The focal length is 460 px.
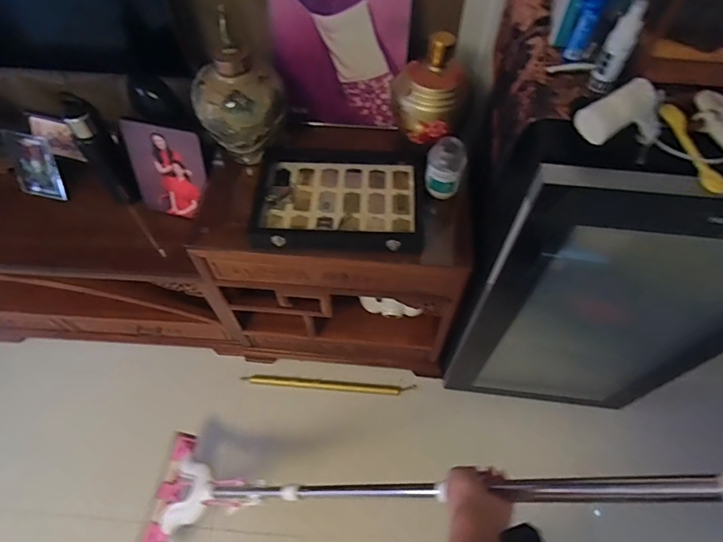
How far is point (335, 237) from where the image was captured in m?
0.941

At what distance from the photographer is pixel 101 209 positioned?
115.0 cm

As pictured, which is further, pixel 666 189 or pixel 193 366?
pixel 193 366

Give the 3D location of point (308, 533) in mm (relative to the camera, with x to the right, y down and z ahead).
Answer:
(-131, 651, 1146)

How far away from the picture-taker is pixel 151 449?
1.251 meters

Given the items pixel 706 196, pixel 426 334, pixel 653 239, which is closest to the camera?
pixel 706 196

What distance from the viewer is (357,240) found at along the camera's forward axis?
36.26 inches

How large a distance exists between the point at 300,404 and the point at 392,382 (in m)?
0.274

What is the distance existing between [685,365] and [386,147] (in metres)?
0.809

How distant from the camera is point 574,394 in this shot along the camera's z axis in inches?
46.69

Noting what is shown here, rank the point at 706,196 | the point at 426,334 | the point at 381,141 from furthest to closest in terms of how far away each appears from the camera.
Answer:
1. the point at 426,334
2. the point at 381,141
3. the point at 706,196

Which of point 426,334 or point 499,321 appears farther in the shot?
point 426,334

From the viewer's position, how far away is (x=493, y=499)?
0.492 meters

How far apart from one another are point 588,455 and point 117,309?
51.97 inches

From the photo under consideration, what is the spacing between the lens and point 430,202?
1010mm

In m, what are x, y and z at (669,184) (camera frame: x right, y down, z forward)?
(0.386, -0.108, 0.579)

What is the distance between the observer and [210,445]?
4.012ft

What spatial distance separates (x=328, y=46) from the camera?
0.982 metres

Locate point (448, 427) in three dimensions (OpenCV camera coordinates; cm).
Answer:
(24.5, 44.1, 130.3)

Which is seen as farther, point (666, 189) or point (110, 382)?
point (110, 382)

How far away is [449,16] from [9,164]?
1.159 meters

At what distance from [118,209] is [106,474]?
693 millimetres

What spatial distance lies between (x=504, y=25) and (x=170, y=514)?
120.2 centimetres
